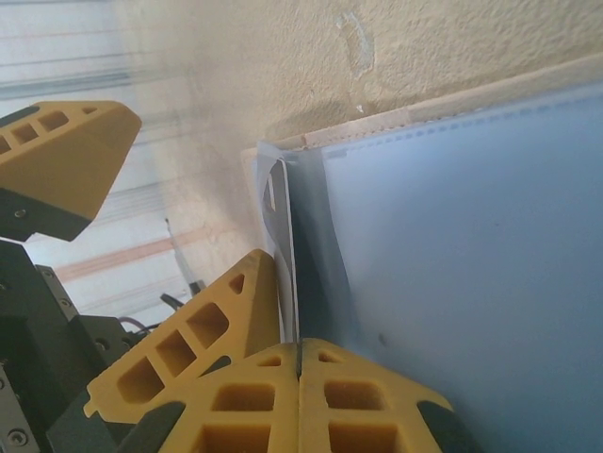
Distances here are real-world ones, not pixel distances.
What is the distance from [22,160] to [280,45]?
0.116 meters

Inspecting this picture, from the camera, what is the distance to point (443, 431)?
0.182 ft

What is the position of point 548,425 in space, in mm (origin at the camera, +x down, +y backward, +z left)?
(31, -57, -39)

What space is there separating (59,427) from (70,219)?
0.363ft

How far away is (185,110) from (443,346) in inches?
8.93

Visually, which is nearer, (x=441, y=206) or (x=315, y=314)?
(x=441, y=206)

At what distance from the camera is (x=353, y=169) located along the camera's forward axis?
0.086 metres

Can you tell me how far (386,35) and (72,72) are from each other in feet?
2.069

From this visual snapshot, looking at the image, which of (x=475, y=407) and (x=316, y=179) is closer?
(x=475, y=407)

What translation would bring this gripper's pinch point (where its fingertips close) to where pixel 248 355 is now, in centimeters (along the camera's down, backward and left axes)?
(0.3, -1.1, 1.5)

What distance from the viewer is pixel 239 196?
188 mm

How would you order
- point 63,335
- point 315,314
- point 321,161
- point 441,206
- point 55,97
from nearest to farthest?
point 441,206 → point 321,161 → point 315,314 → point 63,335 → point 55,97

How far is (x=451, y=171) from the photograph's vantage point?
60 mm

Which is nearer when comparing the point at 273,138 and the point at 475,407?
the point at 475,407

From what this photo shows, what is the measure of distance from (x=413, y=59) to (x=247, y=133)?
0.096 m

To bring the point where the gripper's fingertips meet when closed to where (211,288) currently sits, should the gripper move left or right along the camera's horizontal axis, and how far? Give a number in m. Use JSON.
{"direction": "left", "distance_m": 0.028}

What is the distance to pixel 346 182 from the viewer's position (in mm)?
89

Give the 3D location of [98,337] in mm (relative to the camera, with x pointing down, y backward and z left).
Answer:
(47, -153, 83)

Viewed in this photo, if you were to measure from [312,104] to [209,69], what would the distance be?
9.5 centimetres

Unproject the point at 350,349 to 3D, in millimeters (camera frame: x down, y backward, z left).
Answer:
(38, -111, -15)

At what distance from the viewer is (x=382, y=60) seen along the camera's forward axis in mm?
71

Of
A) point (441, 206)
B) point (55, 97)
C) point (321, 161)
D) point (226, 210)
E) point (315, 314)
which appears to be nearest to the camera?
point (441, 206)

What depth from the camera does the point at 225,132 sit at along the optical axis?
178 mm

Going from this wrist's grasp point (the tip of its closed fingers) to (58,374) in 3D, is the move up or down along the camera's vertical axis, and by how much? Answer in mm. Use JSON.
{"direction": "down", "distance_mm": 19}

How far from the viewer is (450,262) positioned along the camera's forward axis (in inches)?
2.58

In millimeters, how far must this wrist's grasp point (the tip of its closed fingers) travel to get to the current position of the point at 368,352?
21

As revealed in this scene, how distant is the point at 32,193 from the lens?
0.520 ft
